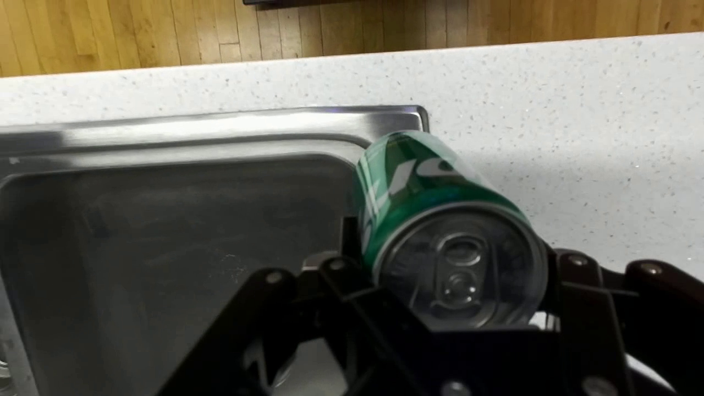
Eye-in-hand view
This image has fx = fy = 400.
- Please tell me whether the spot at pixel (601,116) or the spot at pixel (322,15) is farther from the camera.
= spot at pixel (322,15)
- Tell me the distance from the viewpoint to the can at (406,170). (Unit: cm)
= 15.1
- What's the distance to the spot at pixel (406,109) from the camera position? (Unit: cm)
= 33.2
- What's the front-to-back distance from the spot at pixel (454,180) to the spot at pixel (136,17), relative to the camera? (Unit: cm)
= 103.4
- Tell me the distance from the camera to the spot at pixel (21,302). (Unit: cm)
= 39.2
- Find the distance between the spot at pixel (454,180) and the can at (406,170). (Unit: cm)
= 2.3
- In this photo, does the spot at pixel (687,78) lie less than 20 cm from the point the shot was taken from? Yes or no?
= No.
